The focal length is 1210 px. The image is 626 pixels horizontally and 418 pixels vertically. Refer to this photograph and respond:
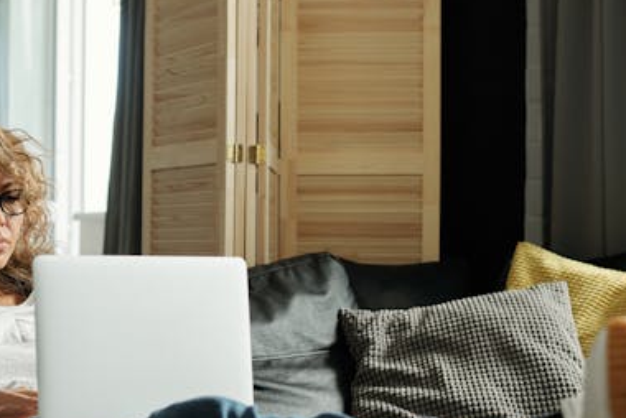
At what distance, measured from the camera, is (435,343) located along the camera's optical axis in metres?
2.30

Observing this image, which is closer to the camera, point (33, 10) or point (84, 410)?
point (84, 410)

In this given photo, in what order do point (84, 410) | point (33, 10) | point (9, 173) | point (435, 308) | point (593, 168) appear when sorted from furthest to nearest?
1. point (33, 10)
2. point (593, 168)
3. point (435, 308)
4. point (9, 173)
5. point (84, 410)

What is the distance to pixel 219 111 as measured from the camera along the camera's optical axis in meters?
3.23

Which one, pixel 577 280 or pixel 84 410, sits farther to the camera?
pixel 577 280

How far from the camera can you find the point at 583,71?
3060 mm

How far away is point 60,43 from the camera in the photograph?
5.35 meters

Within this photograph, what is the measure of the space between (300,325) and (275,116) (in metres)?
1.06

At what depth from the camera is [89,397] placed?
1444 millimetres

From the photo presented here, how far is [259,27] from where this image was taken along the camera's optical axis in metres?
3.30

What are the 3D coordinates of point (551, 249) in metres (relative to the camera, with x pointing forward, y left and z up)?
(3.08, -0.59, -0.10)

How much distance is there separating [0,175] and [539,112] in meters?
1.64

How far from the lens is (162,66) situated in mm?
3560

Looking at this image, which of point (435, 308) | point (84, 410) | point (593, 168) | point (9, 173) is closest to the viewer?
point (84, 410)

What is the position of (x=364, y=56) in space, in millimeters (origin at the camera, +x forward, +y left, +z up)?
(3312, -137, 408)

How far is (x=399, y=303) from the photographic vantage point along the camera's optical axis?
2621 millimetres

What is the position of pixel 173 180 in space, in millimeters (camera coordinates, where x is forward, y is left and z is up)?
(3522, 405, 84)

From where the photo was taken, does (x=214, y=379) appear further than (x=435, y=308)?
No

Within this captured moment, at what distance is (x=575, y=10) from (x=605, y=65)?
0.19 meters

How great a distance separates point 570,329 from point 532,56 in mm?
1069

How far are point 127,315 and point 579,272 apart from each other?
1310 mm

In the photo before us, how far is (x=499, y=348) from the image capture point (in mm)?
2261

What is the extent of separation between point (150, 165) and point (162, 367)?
2.15 meters
